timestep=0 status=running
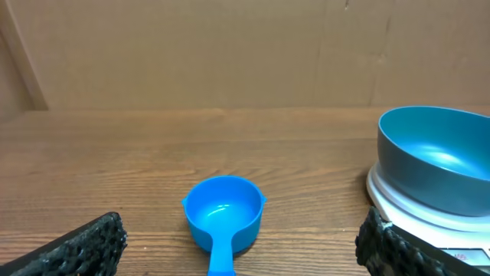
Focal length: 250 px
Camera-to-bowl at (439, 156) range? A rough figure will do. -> Around 35 centimeters.
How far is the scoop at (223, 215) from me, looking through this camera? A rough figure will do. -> Around 31 centimeters.
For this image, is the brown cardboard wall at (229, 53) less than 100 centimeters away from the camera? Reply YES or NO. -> YES.
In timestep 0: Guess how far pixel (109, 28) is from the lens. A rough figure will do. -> Around 53 centimeters.
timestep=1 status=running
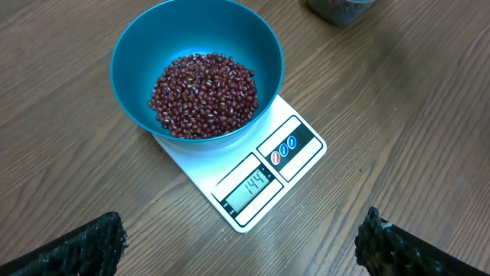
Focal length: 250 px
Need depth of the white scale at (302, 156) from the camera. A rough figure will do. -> Around 30 centimeters.
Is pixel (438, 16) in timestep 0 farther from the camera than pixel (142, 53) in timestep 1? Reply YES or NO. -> YES.
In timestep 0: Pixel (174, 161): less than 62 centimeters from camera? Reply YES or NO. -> YES.
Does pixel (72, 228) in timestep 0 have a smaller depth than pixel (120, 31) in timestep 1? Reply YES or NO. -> YES.
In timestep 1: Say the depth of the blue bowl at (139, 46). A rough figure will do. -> Around 27 centimeters.
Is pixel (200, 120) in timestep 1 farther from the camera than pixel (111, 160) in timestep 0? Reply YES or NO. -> NO.
